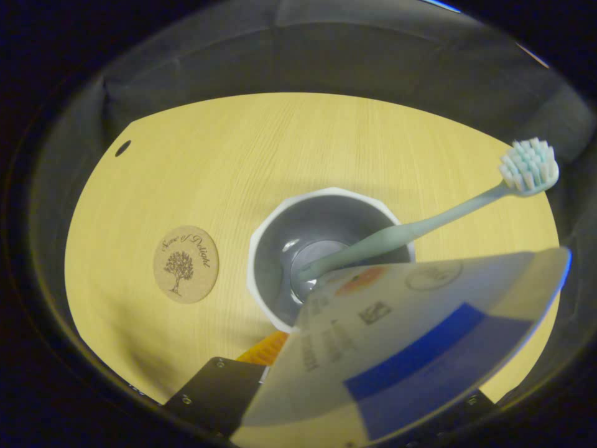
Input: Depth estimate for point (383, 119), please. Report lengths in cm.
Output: 24.9 cm.
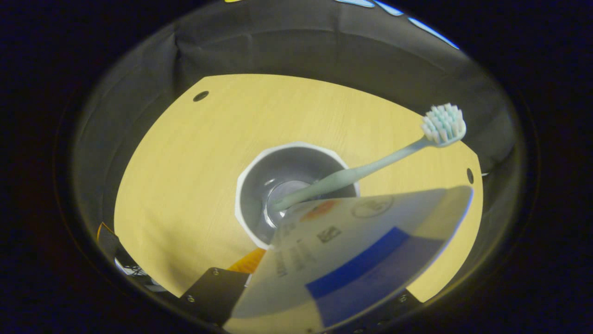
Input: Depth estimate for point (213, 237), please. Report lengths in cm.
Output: 18.9 cm.
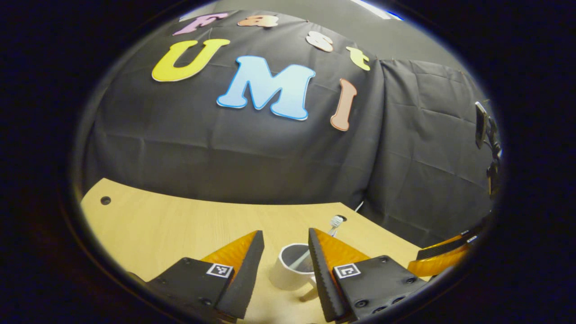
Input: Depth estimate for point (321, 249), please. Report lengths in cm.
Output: 9.5 cm.
